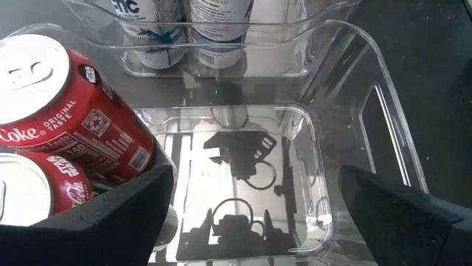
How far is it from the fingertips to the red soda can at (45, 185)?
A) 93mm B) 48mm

A) 93mm

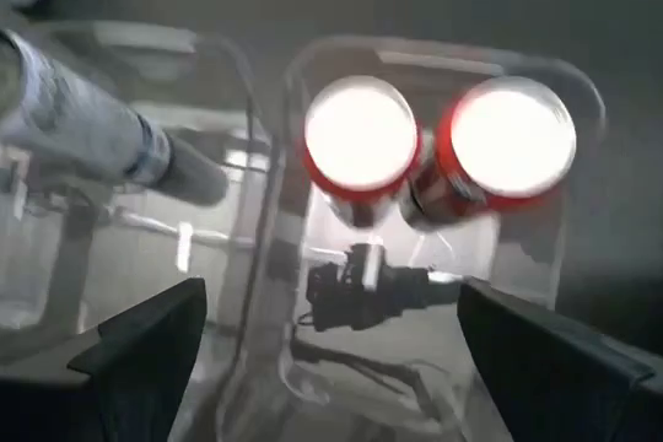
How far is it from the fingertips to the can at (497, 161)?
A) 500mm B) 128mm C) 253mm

B) 128mm

